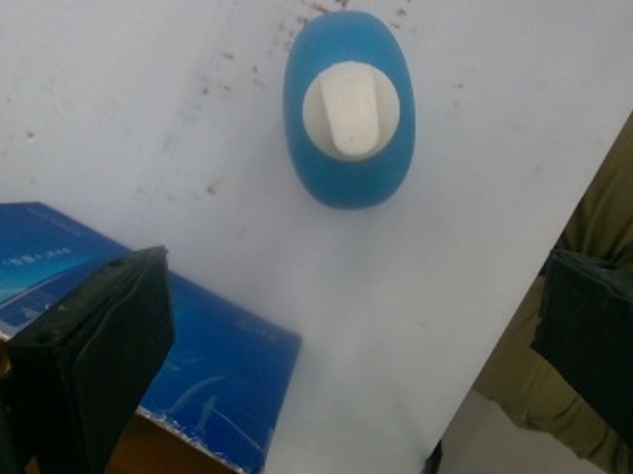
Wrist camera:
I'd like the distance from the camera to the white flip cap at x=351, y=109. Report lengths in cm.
13.5
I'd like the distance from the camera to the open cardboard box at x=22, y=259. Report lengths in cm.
24.9
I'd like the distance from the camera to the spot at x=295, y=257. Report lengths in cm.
34.2
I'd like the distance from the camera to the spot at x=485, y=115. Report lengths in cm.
32.2
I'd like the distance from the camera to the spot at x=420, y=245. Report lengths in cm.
33.6
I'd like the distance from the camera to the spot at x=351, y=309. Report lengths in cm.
34.4
